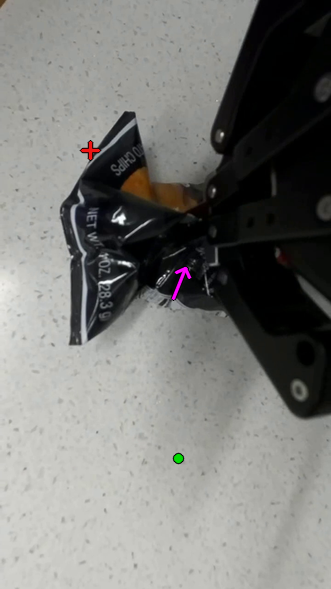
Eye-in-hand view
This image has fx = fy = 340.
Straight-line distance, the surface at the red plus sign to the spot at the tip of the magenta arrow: 11 cm.
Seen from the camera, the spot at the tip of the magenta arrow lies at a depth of 15 cm.
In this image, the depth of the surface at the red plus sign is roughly 21 cm.
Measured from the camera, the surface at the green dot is 21 cm away.
